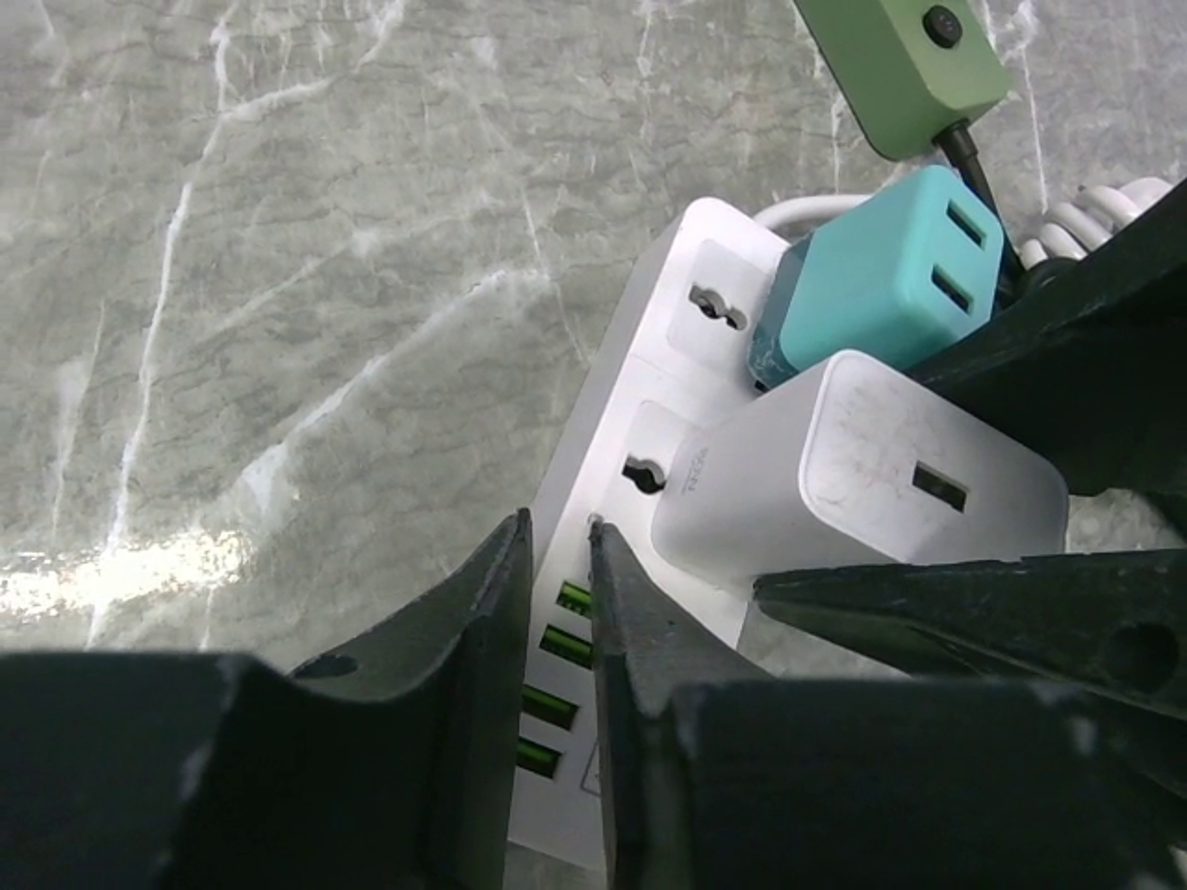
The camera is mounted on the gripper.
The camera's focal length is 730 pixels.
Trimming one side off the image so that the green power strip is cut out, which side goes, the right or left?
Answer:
Right
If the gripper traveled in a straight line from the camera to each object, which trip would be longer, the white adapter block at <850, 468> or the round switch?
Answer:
The round switch
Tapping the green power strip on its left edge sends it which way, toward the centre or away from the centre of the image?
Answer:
Away from the centre
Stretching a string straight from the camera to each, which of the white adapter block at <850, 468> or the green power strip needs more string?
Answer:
The green power strip
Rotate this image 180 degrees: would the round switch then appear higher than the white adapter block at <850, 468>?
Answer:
No
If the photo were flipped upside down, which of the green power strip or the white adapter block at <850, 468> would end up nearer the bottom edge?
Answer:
The green power strip
